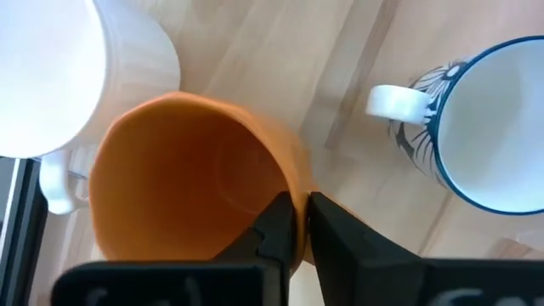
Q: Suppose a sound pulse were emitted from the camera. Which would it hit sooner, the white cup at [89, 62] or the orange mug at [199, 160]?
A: The white cup
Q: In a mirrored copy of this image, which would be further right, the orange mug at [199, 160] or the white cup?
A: The white cup
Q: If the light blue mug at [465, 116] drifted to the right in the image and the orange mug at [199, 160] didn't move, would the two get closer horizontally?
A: No
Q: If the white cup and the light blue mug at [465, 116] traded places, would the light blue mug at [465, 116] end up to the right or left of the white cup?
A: Left
